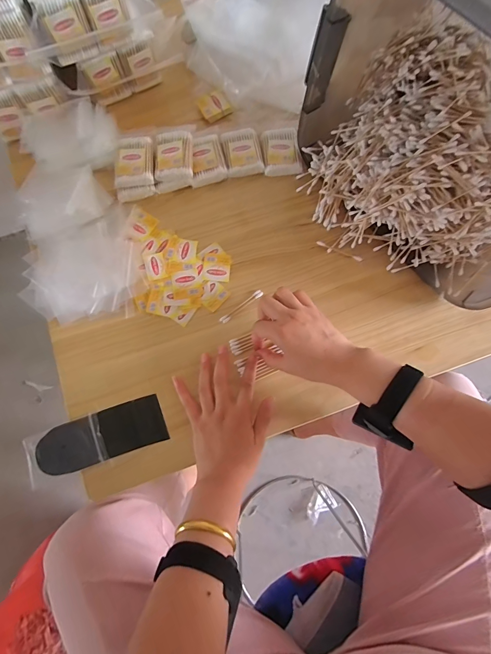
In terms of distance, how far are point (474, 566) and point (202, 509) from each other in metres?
0.305

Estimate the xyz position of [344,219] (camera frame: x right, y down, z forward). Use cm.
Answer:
(14.8, -16.1, 48.4)

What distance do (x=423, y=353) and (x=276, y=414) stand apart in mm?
224

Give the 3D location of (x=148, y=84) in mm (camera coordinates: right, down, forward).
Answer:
(-163, -406, 543)

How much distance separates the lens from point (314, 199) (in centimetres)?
49.5

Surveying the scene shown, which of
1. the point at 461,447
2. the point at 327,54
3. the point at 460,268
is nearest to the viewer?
the point at 461,447

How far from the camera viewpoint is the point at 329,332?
0.385 m

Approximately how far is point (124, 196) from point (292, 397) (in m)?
0.390

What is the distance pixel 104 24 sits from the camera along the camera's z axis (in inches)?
17.27

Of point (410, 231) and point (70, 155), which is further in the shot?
point (70, 155)

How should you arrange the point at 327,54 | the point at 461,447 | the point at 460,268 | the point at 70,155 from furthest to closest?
the point at 70,155 > the point at 460,268 > the point at 327,54 > the point at 461,447

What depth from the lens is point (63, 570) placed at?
1.255 ft

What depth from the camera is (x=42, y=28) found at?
42.0cm

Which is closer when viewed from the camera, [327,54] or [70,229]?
[327,54]

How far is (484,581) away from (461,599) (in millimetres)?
31

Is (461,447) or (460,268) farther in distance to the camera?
(460,268)

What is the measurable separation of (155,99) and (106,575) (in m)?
0.715

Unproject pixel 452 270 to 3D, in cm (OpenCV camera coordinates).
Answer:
(28.8, -7.8, 45.0)

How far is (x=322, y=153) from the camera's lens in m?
0.488

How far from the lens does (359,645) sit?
14.15 inches

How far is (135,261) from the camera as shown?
47.2 cm

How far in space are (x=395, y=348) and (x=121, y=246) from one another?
42.2 cm

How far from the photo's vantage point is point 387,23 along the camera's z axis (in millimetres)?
563
